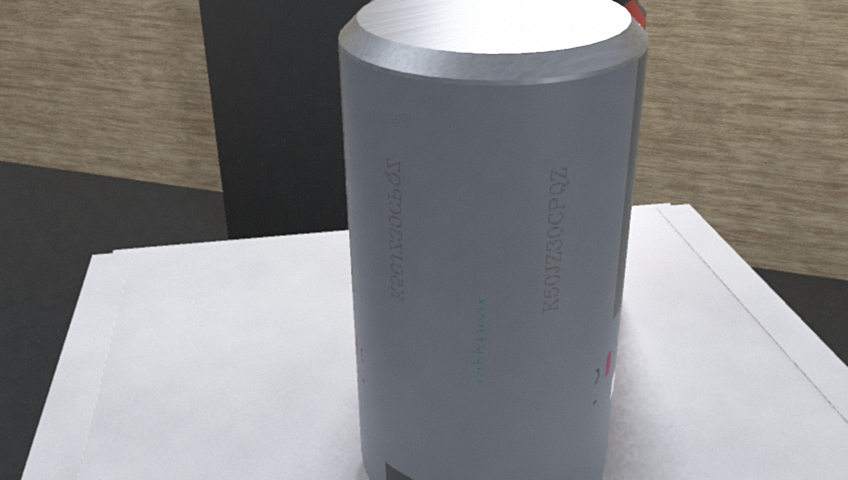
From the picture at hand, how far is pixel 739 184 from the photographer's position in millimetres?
2818

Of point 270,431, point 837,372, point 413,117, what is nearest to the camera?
point 413,117

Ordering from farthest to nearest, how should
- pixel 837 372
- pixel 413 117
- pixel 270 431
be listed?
pixel 837 372, pixel 270 431, pixel 413 117

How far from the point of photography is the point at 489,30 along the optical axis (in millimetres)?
186

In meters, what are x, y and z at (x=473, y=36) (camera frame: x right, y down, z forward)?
(0.010, -0.040, 0.182)

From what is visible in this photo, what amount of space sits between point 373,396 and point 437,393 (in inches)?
0.89

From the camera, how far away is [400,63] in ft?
0.580

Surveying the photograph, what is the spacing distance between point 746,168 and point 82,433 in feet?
9.036

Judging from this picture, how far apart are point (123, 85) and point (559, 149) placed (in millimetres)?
3456

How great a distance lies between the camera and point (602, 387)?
22.0 centimetres

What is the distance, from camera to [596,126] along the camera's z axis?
181mm

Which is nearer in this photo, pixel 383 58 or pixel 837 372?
pixel 383 58

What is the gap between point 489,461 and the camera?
0.213 meters

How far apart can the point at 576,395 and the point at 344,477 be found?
73mm

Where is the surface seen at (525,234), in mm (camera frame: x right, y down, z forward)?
(20, -1, 186)

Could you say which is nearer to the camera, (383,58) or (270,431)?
(383,58)

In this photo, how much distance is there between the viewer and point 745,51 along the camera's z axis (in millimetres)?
2639

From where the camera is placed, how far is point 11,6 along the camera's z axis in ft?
11.162

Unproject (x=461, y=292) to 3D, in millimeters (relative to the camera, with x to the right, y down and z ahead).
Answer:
(8, 11, 193)

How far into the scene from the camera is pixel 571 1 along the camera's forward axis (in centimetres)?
20.7

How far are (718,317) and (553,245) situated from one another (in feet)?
0.489

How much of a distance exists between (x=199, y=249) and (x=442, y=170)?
20.5 centimetres
